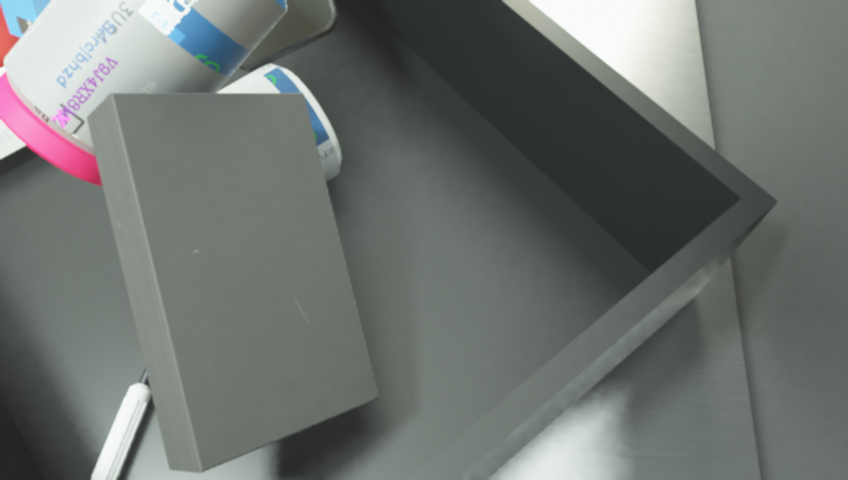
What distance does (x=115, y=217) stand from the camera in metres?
0.325

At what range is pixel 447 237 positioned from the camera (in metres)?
0.474

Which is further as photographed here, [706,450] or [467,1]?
[467,1]

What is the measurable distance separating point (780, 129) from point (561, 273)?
16.0 centimetres

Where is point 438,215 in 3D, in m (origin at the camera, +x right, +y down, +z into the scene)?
(0.010, -0.017, 0.482)

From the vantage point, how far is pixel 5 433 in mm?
390

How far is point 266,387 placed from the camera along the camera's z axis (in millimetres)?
330

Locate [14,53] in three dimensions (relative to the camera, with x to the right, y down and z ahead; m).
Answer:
(-0.202, -0.092, 0.337)

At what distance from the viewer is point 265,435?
1.064 ft

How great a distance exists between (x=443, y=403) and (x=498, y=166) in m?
0.180

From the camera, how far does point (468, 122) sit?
1.709ft

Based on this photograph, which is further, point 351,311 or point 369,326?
point 369,326

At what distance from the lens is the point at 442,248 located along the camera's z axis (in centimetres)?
47.0

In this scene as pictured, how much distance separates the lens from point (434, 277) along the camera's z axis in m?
0.460

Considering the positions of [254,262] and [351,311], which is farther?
[351,311]

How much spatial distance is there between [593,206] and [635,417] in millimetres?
142

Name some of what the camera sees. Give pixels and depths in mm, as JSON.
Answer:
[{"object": "box", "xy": [230, 268], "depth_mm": 329}]

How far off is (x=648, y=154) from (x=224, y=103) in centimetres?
23.5
